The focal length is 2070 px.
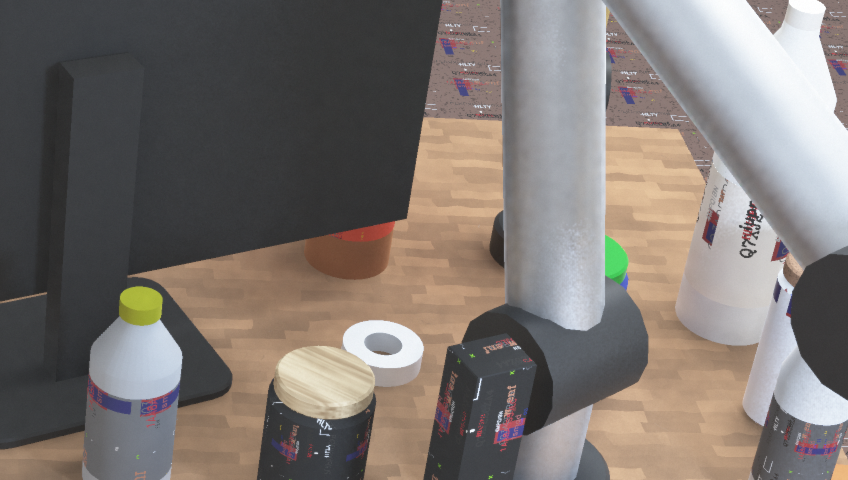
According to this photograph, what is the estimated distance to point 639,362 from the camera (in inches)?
59.88

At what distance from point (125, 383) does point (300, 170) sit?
28.2 cm

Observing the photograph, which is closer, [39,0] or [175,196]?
[39,0]

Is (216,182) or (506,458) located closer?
(506,458)

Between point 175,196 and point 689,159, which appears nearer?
point 175,196

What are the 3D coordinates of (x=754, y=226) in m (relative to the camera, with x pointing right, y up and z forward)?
(0.279, 0.011, 1.750)

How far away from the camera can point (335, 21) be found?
160.9 centimetres

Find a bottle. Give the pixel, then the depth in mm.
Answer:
(132, 394), 1471 mm

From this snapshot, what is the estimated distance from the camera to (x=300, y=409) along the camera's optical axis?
4.833 ft

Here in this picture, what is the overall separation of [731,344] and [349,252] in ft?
1.129

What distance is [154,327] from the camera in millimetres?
1471

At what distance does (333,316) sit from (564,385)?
349mm

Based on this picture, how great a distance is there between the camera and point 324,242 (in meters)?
1.804

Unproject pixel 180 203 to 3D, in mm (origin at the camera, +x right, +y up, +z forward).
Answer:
(-191, 29, 1624)

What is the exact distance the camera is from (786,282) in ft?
5.431

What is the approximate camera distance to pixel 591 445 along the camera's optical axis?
160.6 cm

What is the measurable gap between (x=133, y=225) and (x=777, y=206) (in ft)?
1.847

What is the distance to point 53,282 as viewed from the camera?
158.3 centimetres
